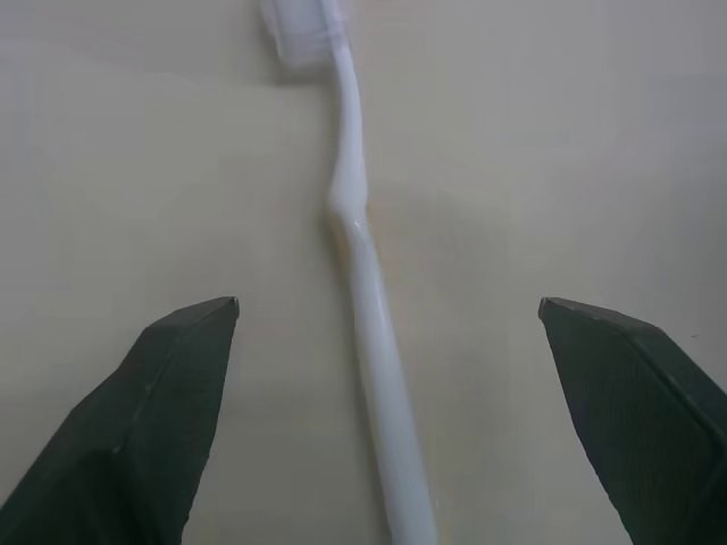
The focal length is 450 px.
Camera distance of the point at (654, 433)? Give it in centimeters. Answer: 6.4 cm
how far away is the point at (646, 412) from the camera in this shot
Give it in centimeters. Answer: 6.5 cm
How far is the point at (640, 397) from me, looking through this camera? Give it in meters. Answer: 0.067 m
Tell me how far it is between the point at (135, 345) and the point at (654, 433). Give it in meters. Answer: 0.079 m
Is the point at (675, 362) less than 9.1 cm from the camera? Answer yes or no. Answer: Yes
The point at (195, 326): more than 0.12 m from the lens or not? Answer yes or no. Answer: No
